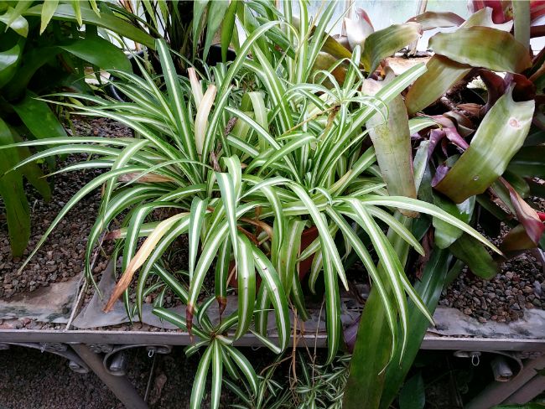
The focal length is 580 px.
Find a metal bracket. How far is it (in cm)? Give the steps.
Location: (121, 359)
Edge pixels: (104, 364), (170, 346)
Size in pixels = √((170 − 104)² + (364 − 346)²) = 68 px
True size ≈ 11.2 cm
Depth = focal length × true size ÷ size in pixels = 580 × 11.2 ÷ 68 = 95.5 cm
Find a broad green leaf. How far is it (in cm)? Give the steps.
Location: (417, 321)
Edge pixels: (384, 408), (444, 251)
Size in pixels = √((444 − 384)² + (408 − 251)²) = 168 px
True size ≈ 24.1 cm
Depth = focal length × true size ÷ size in pixels = 580 × 24.1 ÷ 168 = 83.2 cm
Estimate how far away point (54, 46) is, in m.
0.878
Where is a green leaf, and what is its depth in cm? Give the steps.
Location: (391, 143)
Edge pixels: (388, 69), (407, 215)
Size in pixels = √((407 − 388)² + (215 − 69)²) = 147 px
True size ≈ 19.4 cm
Depth = focal length × true size ÷ size in pixels = 580 × 19.4 ÷ 147 = 76.5 cm
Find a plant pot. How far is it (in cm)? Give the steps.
Location: (303, 264)
Edge pixels: (229, 284), (317, 236)
Size in pixels = √((317 − 229)² + (284 − 236)²) = 100 px
True size ≈ 13.9 cm
Depth = focal length × true size ÷ size in pixels = 580 × 13.9 ÷ 100 = 80.6 cm
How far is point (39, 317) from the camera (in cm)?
88.8
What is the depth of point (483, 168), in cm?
75.8
